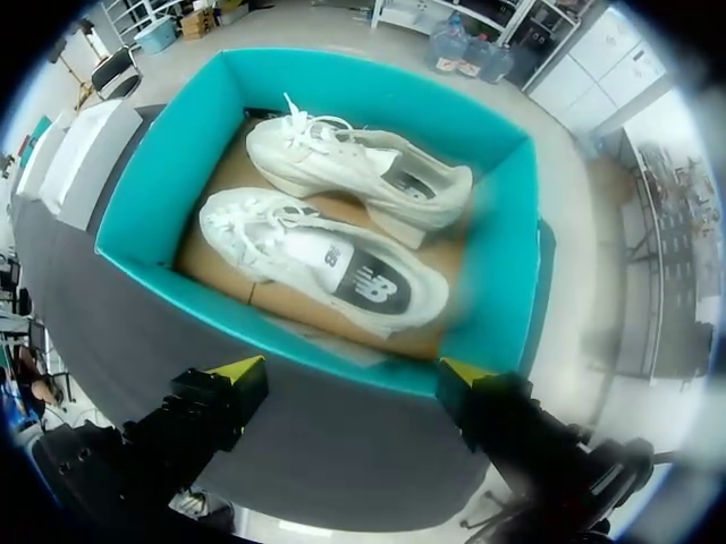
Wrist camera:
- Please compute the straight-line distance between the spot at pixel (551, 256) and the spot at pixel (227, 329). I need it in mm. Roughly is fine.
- 511 mm
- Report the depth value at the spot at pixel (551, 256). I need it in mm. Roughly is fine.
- 346 mm
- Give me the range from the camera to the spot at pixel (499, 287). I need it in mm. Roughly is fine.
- 210 mm
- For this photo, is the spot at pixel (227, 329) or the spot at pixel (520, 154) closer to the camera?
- The spot at pixel (227, 329)
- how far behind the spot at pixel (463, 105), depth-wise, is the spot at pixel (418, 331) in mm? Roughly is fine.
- 100 mm
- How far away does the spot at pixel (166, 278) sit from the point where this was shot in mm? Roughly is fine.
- 185 mm
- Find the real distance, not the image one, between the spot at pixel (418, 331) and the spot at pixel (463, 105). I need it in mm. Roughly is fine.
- 278 mm
